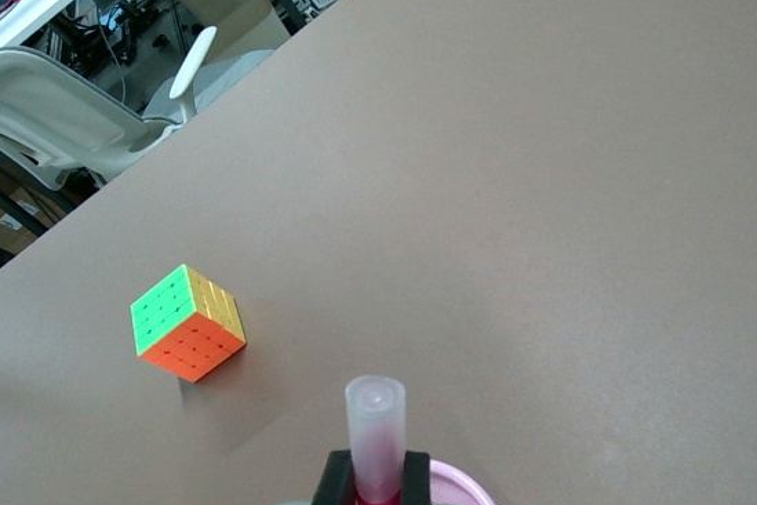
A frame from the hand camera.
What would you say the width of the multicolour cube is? Around 8.8 cm
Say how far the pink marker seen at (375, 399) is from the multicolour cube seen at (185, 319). Around 30.3 cm
